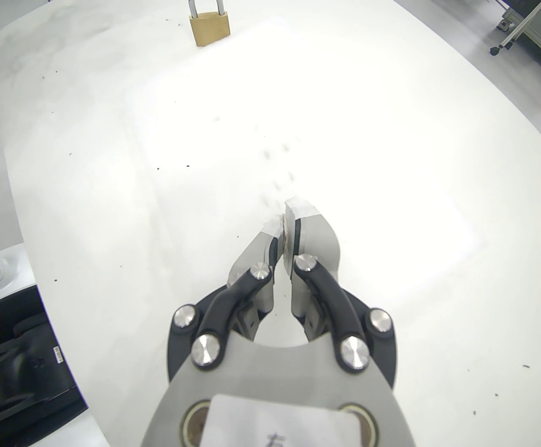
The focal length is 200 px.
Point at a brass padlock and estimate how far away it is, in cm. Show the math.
Position in the image: (210, 26)
Endpoints: (190, 24), (228, 18)
Apparent size = √((228 - 190)² + (24 - 18)²) = 38 px
Physical size ≈ 4.5 cm
Distance = focal length × physical size / apparent size = 200 × 4.5 / 38 = 23.7 cm
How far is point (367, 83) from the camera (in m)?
0.240
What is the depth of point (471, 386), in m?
0.147
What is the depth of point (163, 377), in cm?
14.1
